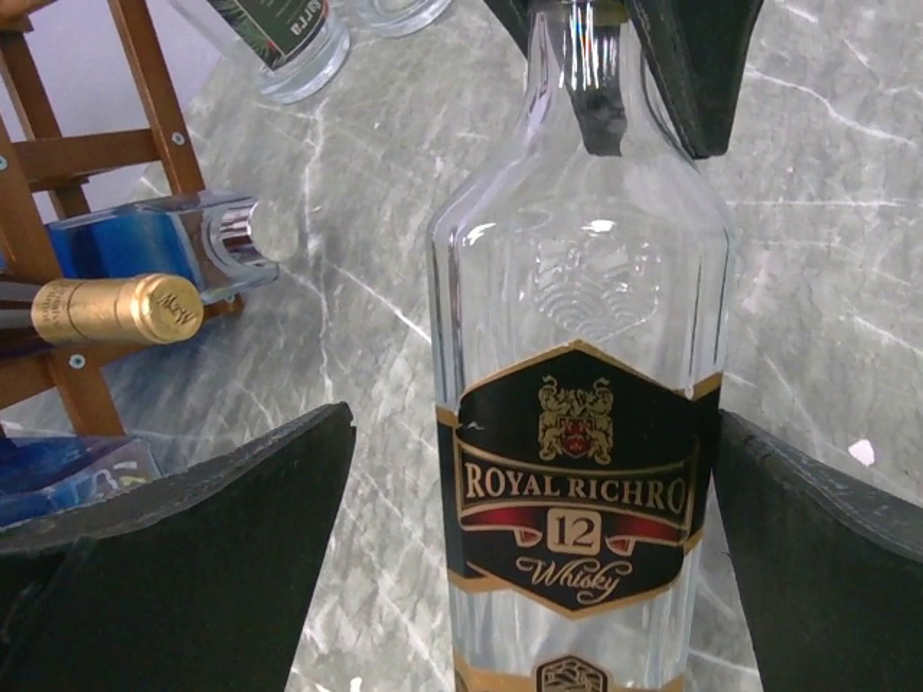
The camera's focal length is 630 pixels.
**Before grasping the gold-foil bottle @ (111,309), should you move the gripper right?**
no

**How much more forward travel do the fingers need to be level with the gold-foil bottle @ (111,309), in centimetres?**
Depth-wise, along the approach, the gold-foil bottle @ (111,309) lies in front of the fingers by 8.7 cm.

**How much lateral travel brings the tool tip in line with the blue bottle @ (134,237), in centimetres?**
For the fingers to line up with the blue bottle @ (134,237), the hand should shift 22.9 cm left.

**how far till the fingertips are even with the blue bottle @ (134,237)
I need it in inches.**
Only counting the approach direction, the blue bottle @ (134,237) is forward of the fingertip plane by 7.1 in.

